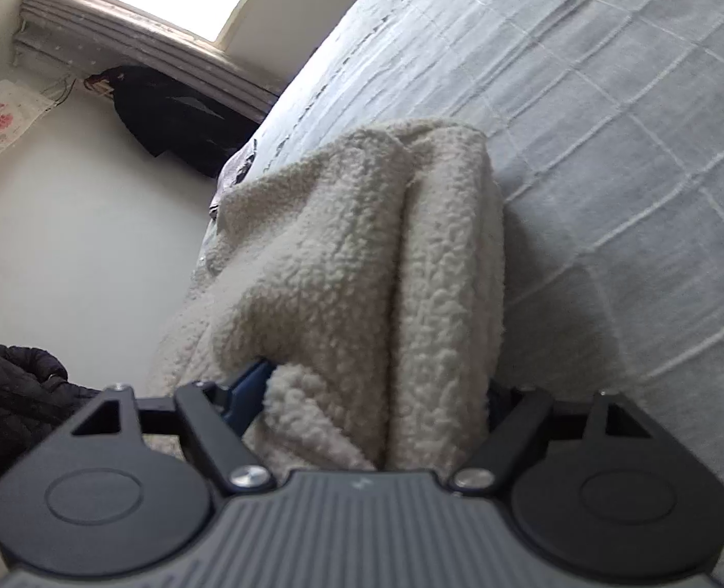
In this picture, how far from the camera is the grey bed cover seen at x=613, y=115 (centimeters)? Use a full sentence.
The z-distance from the camera to the grey bed cover seen at x=613, y=115 is 16.9 cm.
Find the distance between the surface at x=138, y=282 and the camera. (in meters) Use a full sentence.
Looking through the camera, the surface at x=138, y=282 is about 1.751 m away.
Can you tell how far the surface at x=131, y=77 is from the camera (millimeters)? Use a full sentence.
The surface at x=131, y=77 sits 1879 mm from the camera.
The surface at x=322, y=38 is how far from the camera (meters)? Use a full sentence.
Measured from the camera, the surface at x=322, y=38 is 2.023 m away.
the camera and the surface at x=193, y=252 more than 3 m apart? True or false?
false
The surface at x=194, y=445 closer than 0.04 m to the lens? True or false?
false
